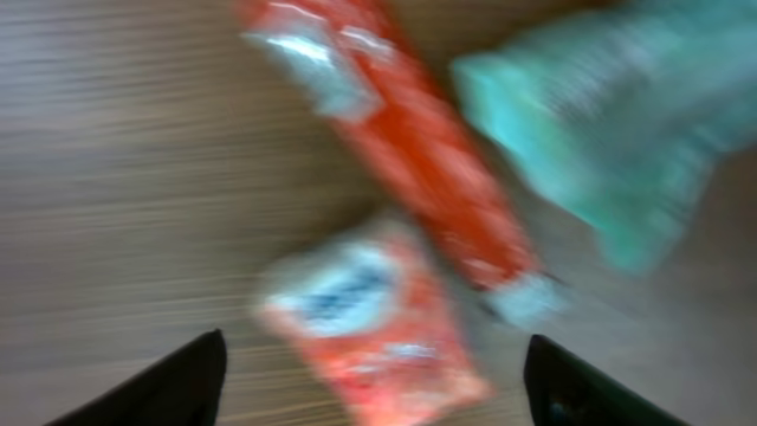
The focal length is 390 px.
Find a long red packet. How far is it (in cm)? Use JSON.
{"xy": [332, 37], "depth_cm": 11.6}
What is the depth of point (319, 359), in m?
0.126
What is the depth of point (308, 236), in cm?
14.1
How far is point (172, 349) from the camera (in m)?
0.149
